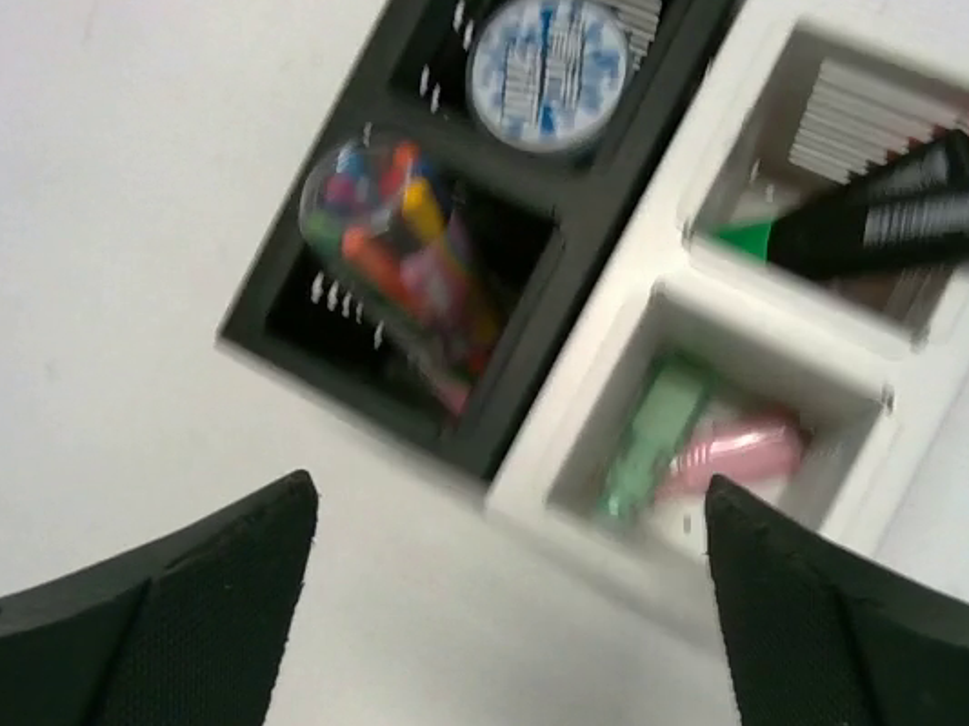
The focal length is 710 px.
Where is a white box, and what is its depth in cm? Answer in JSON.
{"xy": [819, 84], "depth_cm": 23.7}
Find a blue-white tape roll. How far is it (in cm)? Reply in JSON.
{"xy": [551, 57], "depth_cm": 26.4}
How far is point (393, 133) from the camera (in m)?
0.234
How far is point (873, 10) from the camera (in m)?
0.336
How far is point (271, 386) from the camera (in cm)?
37.8
